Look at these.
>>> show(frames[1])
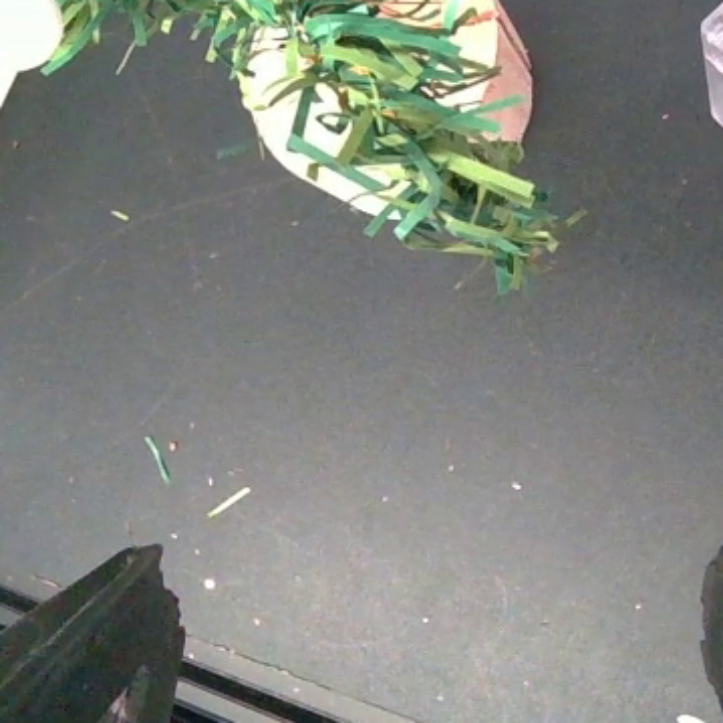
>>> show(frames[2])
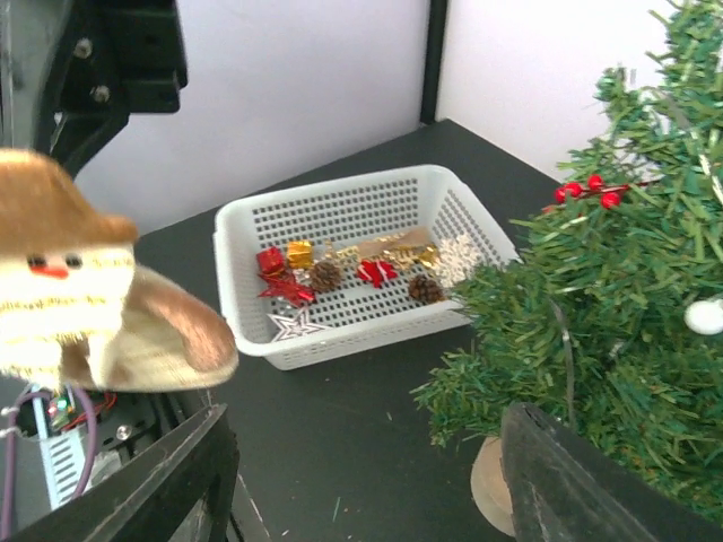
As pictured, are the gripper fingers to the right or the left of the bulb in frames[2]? left
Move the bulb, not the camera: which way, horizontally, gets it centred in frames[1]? right
